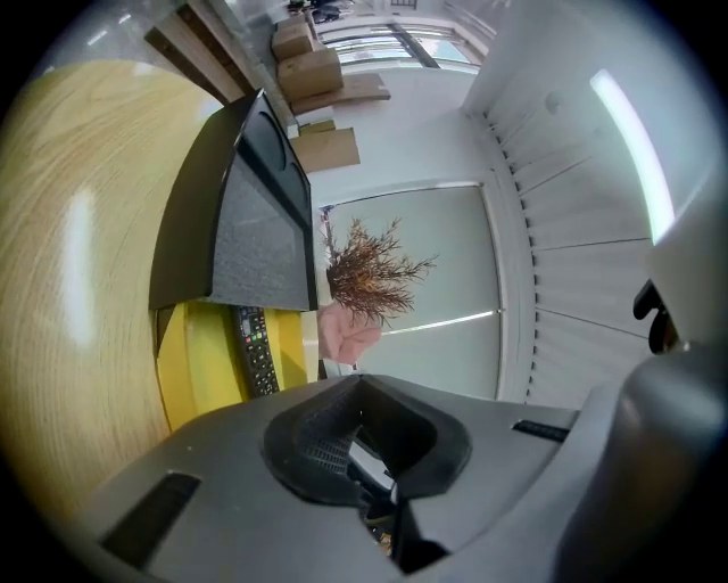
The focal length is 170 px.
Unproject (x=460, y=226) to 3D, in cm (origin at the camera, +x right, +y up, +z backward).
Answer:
(125.2, 84.8, -192.0)

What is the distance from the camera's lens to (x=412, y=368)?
6.968 ft

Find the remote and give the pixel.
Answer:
(256, 347)

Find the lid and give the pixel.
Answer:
(245, 229)

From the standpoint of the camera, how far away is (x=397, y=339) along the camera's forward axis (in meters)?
2.102

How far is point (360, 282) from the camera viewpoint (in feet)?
1.083

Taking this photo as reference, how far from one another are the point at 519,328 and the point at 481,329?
0.516 metres

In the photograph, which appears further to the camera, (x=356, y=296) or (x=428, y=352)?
(x=428, y=352)

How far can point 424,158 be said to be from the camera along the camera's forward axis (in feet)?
5.624

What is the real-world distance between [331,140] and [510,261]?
2.655 m

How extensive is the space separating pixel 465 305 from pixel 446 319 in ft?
1.027

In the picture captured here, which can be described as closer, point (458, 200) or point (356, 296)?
point (356, 296)

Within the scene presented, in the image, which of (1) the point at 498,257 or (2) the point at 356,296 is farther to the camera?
(1) the point at 498,257

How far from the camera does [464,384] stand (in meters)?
2.092

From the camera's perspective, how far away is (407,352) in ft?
6.917

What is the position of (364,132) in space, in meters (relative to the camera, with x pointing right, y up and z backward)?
(0.047, 2.027, -1.709)

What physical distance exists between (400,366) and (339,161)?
2.675m

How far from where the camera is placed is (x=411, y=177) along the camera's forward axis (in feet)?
5.777

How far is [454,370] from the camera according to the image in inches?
82.09
